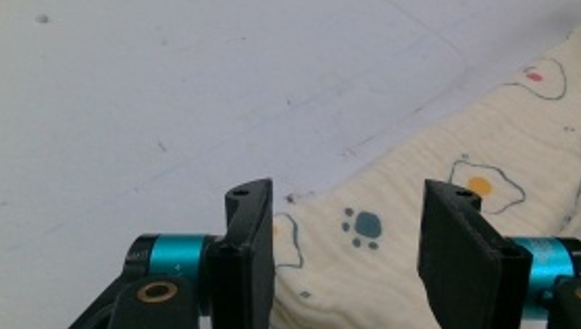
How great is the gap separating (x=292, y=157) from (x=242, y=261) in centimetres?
12.9

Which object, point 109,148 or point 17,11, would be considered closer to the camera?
point 109,148

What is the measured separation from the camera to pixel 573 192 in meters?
0.182

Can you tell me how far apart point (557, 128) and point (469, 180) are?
65 mm

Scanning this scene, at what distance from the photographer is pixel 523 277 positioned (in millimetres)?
68

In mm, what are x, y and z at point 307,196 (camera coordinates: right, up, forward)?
(7, -14, 185)

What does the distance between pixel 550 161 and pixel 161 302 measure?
7.25 inches

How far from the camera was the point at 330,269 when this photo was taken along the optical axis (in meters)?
0.141

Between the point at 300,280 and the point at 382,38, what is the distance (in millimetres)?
200

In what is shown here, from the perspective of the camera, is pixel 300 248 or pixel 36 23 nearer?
pixel 300 248

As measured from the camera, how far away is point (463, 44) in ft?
0.999

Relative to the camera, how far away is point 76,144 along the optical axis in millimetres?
182

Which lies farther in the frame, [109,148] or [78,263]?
[109,148]

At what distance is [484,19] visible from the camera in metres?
0.335

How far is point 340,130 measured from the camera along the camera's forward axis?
219 millimetres

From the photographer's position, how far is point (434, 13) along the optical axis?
0.327m

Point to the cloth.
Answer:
(486, 190)

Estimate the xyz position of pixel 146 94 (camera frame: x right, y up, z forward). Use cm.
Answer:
(-6.5, 3.1, 20.9)
